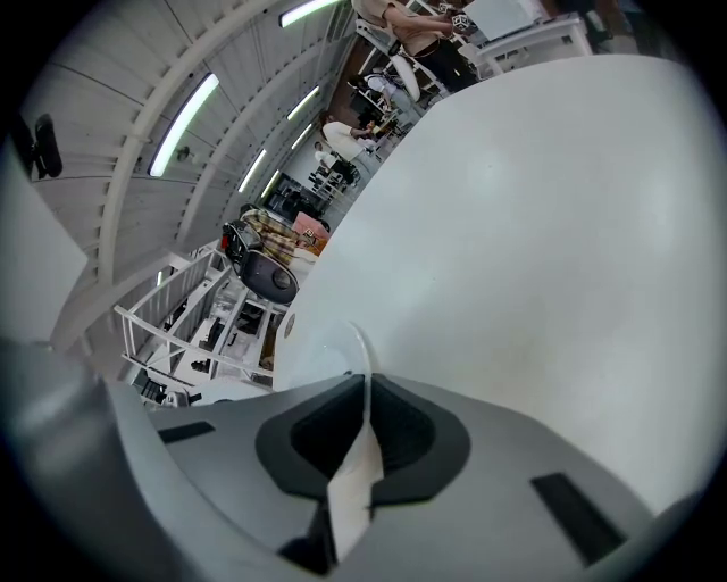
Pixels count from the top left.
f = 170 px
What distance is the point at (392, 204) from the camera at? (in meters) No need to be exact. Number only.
0.24
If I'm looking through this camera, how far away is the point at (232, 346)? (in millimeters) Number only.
1335
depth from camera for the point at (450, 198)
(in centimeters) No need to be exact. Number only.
16
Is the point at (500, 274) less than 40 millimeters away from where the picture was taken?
no
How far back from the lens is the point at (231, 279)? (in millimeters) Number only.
2073
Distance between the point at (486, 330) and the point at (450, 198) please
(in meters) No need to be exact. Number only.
0.14
